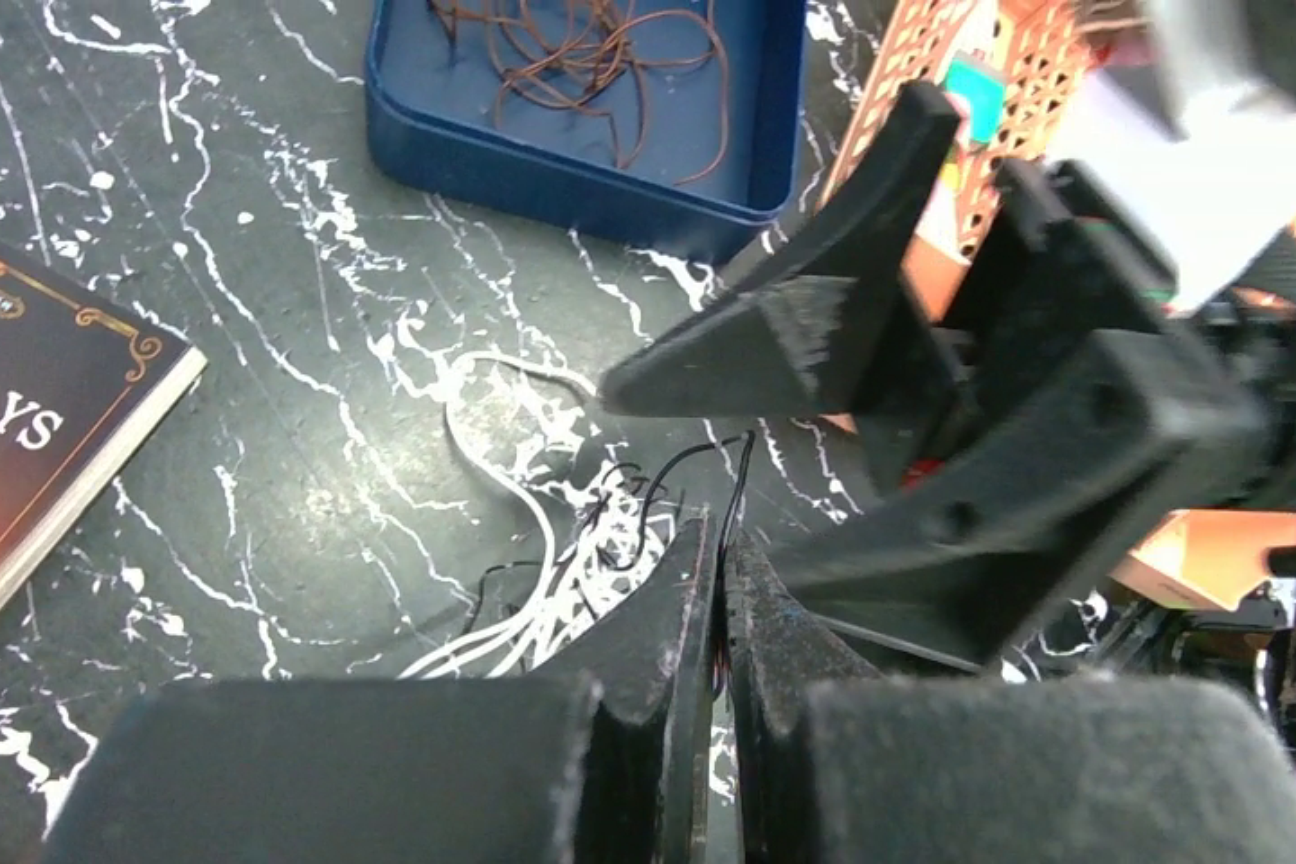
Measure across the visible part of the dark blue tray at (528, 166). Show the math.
Real span: about 19.0 cm
Opposite edges: (368, 131), (796, 131)
Span in pixels = 796 - 368 = 428 px
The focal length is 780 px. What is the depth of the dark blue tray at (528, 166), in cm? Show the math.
Distance from the camera = focal length * real span / span in pixels = 780 * 19.0 / 428 = 34.6 cm
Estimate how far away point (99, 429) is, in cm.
26.8
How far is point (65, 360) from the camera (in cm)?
27.2
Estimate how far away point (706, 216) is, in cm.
34.9
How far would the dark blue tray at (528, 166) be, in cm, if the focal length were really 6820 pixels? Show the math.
Distance from the camera = focal length * real span / span in pixels = 6820 * 19.0 / 428 = 302.8 cm
